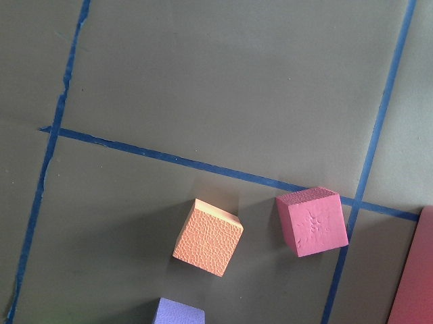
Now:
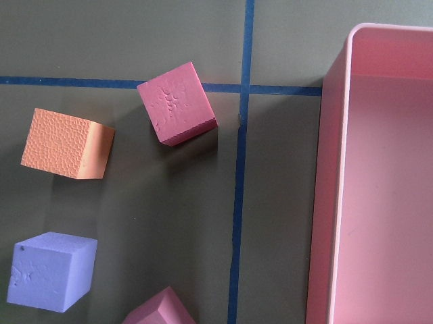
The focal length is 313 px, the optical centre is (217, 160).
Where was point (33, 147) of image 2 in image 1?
[187, 243]
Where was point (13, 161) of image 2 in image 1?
[138, 227]
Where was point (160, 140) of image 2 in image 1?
[299, 255]
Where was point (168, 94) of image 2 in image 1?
[314, 218]
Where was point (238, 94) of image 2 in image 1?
[350, 207]
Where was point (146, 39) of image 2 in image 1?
[281, 142]
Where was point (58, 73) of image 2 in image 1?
[194, 155]
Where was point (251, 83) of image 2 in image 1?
[363, 200]
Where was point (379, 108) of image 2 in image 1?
out of view
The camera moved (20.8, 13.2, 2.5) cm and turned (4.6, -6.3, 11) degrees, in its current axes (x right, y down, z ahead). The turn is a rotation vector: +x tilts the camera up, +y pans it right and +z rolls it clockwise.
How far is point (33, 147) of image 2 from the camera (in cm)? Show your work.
Same point in image 1: (187, 243)
Lens distortion: small
Without the rotation = (187, 243) rotated by (-4.6, 6.3, -11) degrees = (240, 271)
Disparity in x = 240 - 33 = 207 px
Pixels from centre = 240 - 217 = 23 px
Depth = (focal length * move right - pixels from centre * move ahead) / disparity = (313 * 20.8 - 23 * 2.5) / 207 = (6510.4 - 57.5) / 207 = 6452.9 / 207 = 31.2 cm
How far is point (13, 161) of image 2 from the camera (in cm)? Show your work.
Same point in image 1: (138, 227)
Lens distortion: small
Without the rotation = (138, 227) rotated by (-4.6, 6.3, -11) degrees = (189, 263)
Disparity in x = 189 - 13 = 176 px
Pixels from centre = 189 - 217 = -28 px
Depth = (focal length * move right - pixels from centre * move ahead) / disparity = (313 * 20.8 - (-28) * 2.5) / 176 = (6510.4 - (-70)) / 176 = 6580.4 / 176 = 37.4 cm
